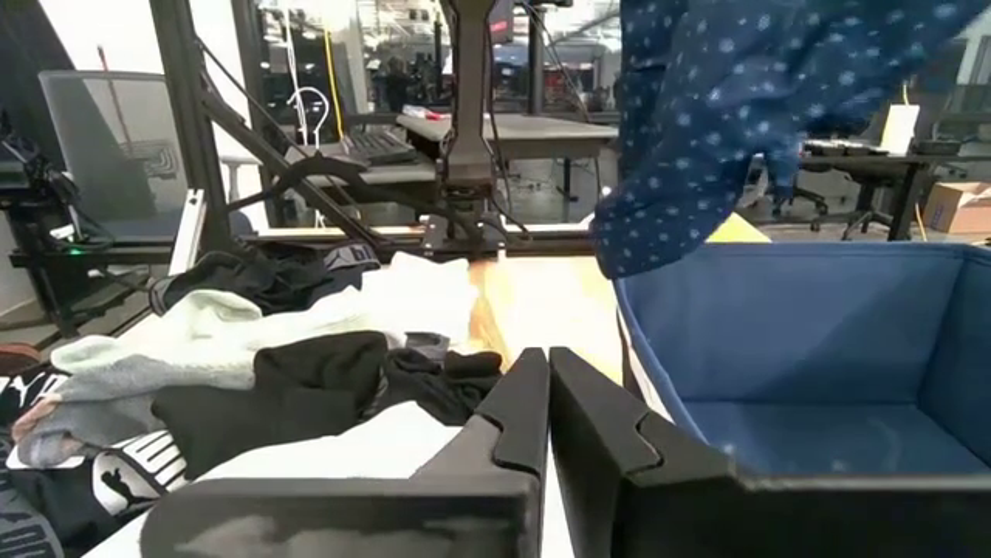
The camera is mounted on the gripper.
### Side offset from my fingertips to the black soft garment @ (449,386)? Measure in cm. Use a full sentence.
Laterally, the black soft garment @ (449,386) lies away from the gripper tips by 5.2 cm left.

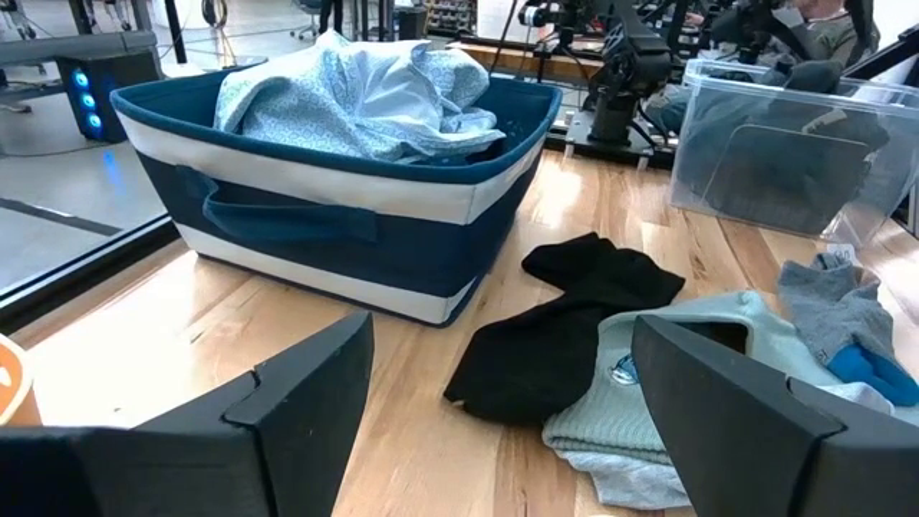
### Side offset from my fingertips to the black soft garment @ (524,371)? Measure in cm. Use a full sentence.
Laterally, the black soft garment @ (524,371) lies away from the gripper tips by 2.7 cm right.

